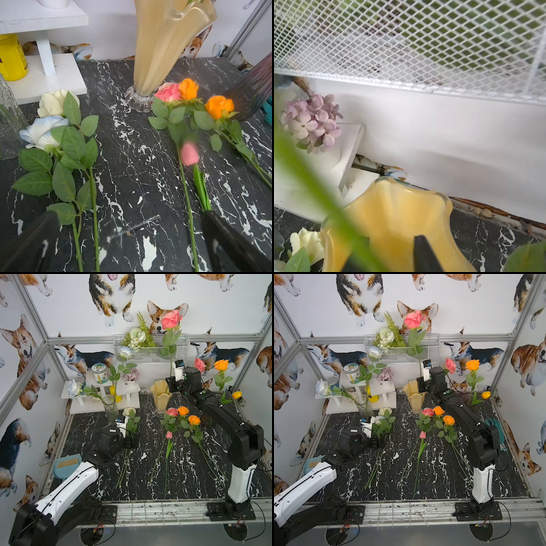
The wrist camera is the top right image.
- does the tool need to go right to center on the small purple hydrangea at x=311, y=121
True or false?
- False.
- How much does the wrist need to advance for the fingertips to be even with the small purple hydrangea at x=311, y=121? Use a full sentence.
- The approach depth from the fingertips to the small purple hydrangea at x=311, y=121 is about 18.0cm.
